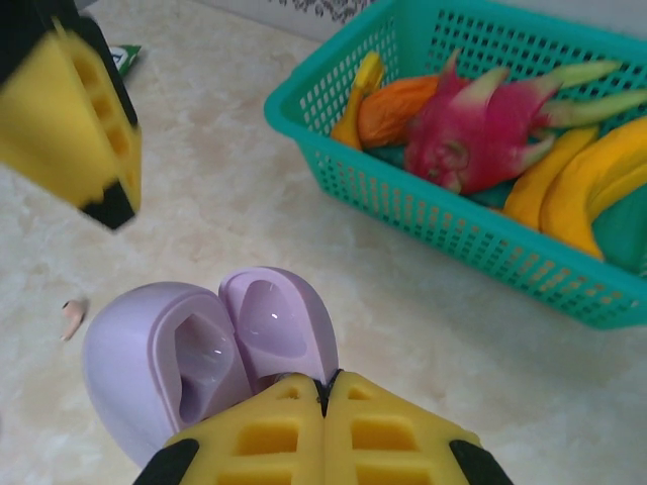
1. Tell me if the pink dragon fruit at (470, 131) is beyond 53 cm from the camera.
no
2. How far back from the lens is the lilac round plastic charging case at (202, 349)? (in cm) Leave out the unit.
8.0
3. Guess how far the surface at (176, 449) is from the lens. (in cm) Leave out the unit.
6.0
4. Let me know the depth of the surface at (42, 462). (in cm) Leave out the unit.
27.6
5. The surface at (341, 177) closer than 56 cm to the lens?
yes
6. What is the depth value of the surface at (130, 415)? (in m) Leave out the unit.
0.073
